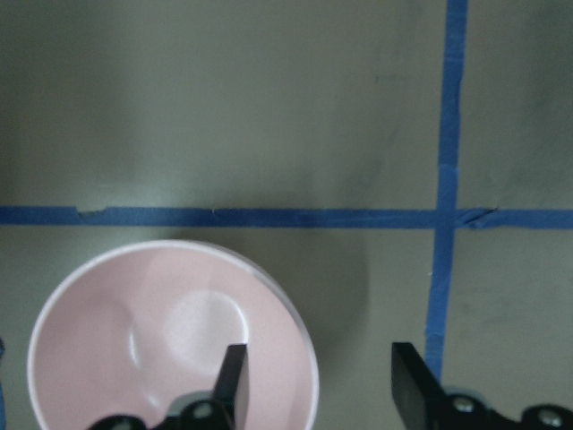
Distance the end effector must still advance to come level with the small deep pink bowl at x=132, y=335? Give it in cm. 5.8 centimetres
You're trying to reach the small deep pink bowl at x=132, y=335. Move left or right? Left
